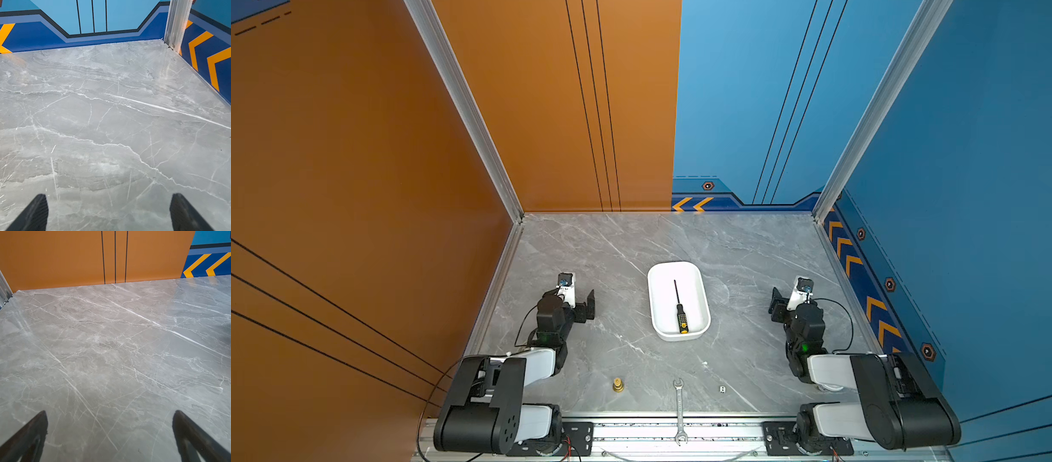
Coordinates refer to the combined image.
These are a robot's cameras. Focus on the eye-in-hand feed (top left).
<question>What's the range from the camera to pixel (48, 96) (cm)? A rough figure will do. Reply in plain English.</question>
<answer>Relative to the camera, pixel (48, 96) sits at a depth of 30cm.</answer>
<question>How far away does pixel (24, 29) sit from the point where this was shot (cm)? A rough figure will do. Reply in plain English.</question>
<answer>The distance between the lens and pixel (24, 29) is 42cm.</answer>
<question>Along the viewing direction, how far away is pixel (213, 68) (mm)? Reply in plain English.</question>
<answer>Measured from the camera, pixel (213, 68) is 395mm away.</answer>
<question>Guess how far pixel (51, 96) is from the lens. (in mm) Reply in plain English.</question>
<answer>Pixel (51, 96) is at a depth of 304mm.</answer>
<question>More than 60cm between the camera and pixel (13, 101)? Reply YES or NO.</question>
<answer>NO</answer>
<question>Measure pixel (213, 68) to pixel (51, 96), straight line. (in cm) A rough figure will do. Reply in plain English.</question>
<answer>Pixel (213, 68) and pixel (51, 96) sit about 36cm from each other.</answer>
